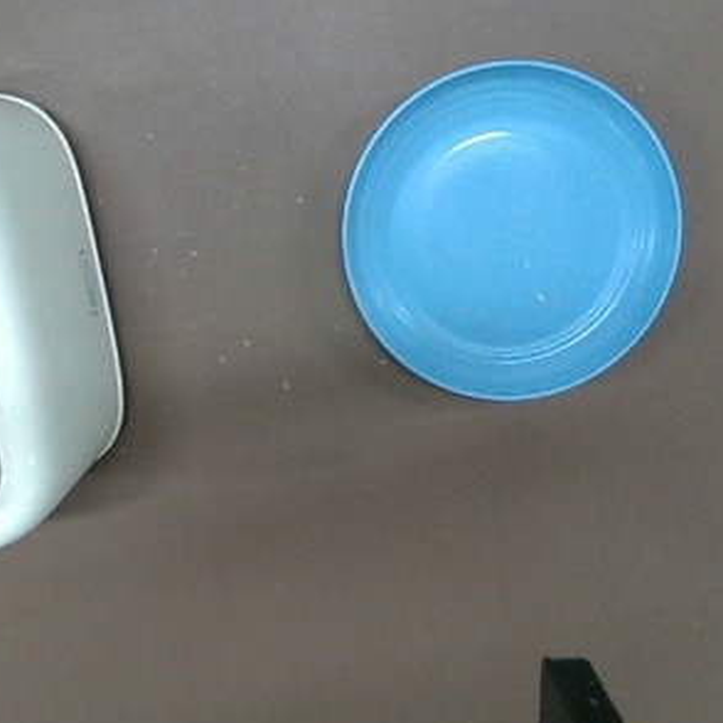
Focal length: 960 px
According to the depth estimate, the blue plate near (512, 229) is 573 mm from the camera.
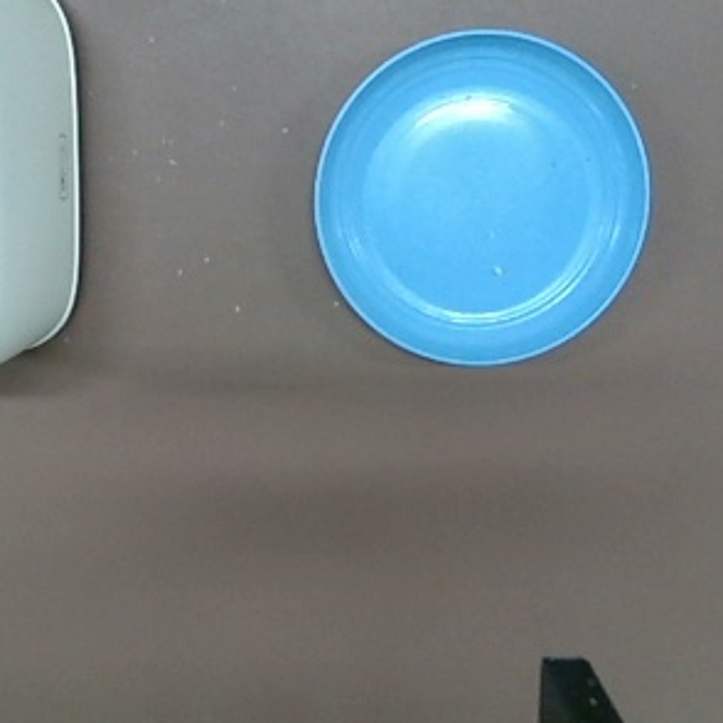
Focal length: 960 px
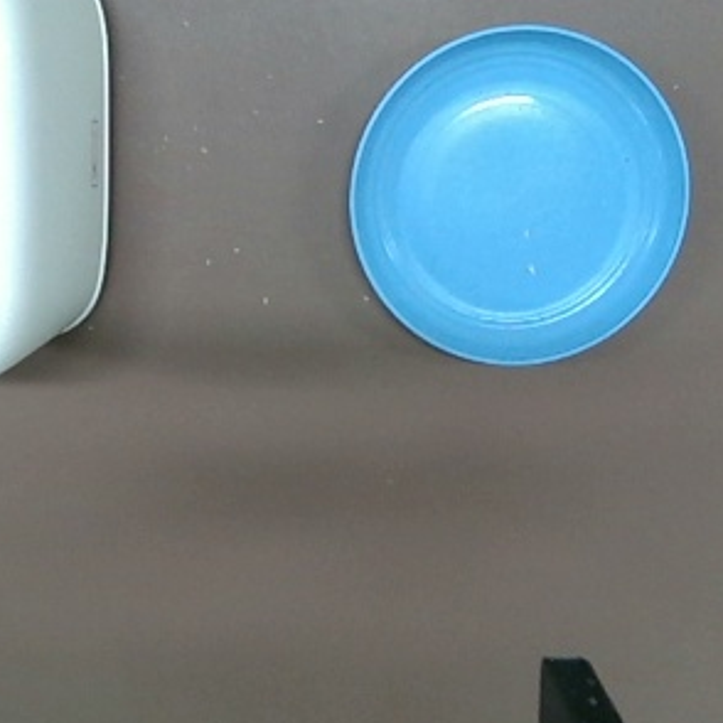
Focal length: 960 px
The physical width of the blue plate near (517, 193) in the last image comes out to 199 mm.
